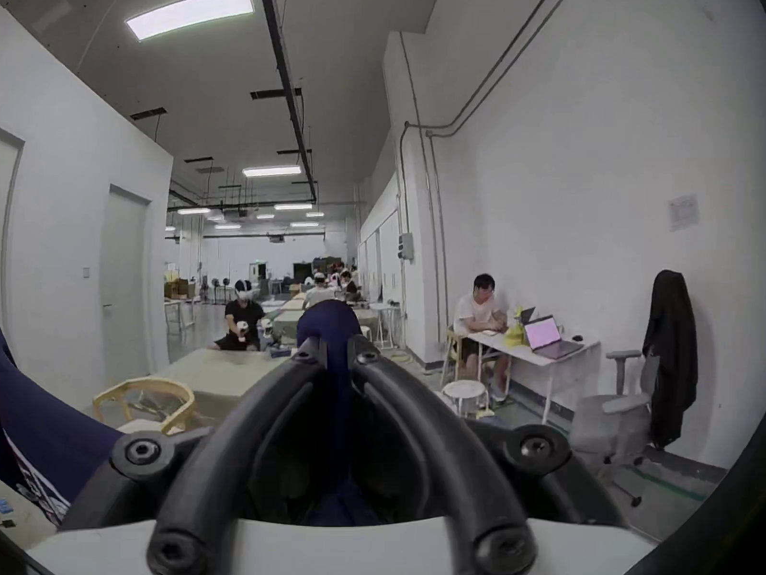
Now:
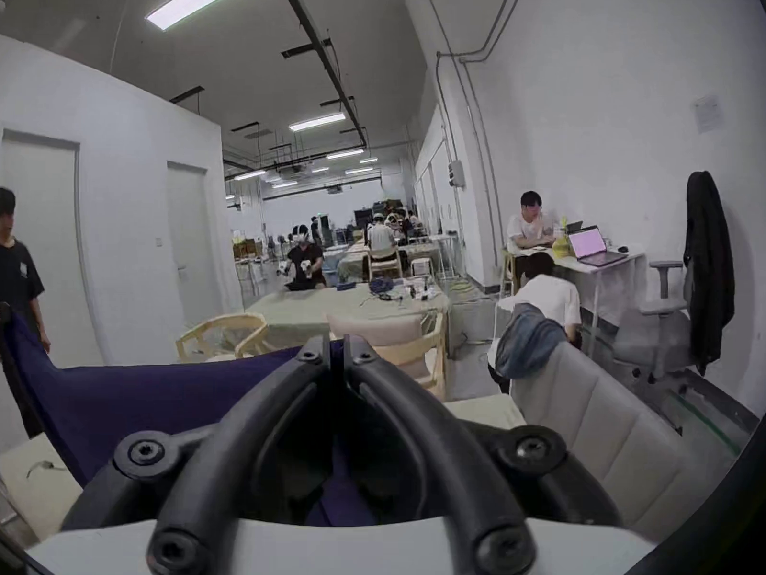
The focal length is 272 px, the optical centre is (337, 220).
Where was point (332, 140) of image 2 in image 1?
[283, 190]
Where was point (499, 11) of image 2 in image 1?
[476, 90]
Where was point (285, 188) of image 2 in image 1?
[227, 230]
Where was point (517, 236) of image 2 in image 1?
[468, 318]
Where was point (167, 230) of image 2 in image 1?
[97, 261]
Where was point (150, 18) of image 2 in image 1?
[131, 23]
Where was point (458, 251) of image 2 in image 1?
[399, 322]
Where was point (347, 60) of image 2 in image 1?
[312, 112]
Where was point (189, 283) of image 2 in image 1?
[113, 323]
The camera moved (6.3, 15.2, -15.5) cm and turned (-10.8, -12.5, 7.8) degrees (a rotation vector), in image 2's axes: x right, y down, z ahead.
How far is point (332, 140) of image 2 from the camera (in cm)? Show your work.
Match in image 1: (283, 190)
Lens distortion: small
Without the rotation = (283, 190) rotated by (10.8, 12.5, -7.8) degrees = (335, 141)
Disparity in x = 335 - 332 = 3 px, too small to triangulate
Depth ≈ 876.1 cm
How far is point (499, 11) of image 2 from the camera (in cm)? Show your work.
Match in image 1: (476, 90)
Lens distortion: too large to triangulate
Depth ≈ 218.4 cm
